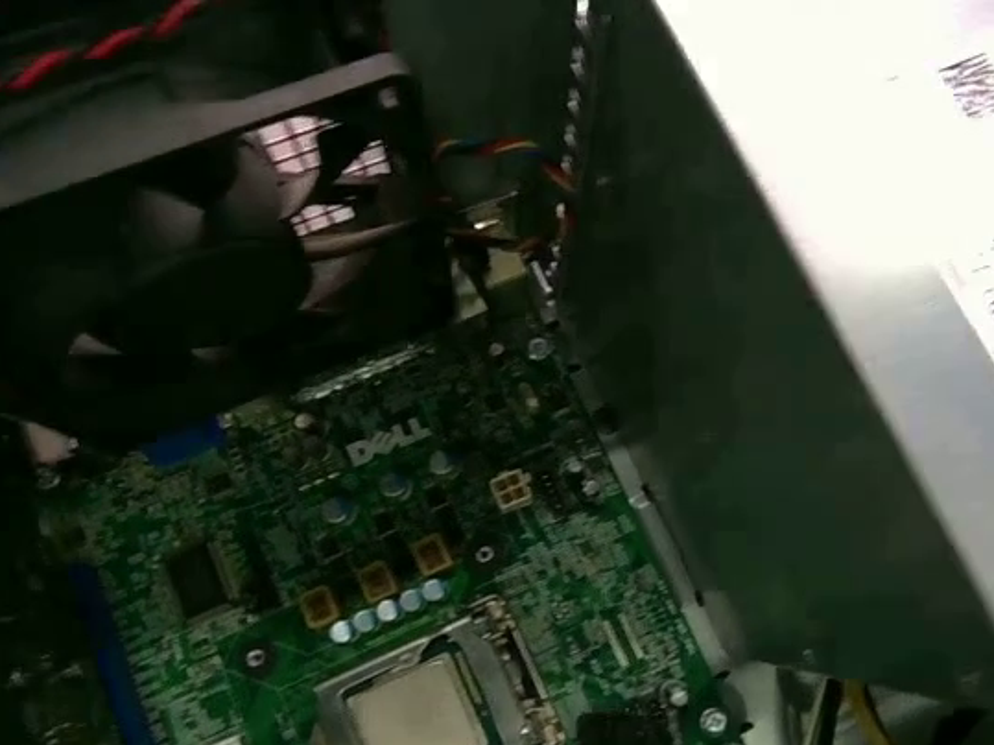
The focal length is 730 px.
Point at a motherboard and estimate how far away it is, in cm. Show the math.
Pixel: (367, 589)
Edges: (138, 716), (650, 544)
Size in the image = √((650 − 138)² + (716 − 544)²) = 540 px
Physical size ≈ 15.9 cm
Distance = focal length × physical size / size in the image = 730 × 15.9 / 540 = 21.5 cm
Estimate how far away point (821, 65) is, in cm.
10.9
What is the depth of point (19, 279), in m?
0.120
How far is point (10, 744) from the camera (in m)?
0.157
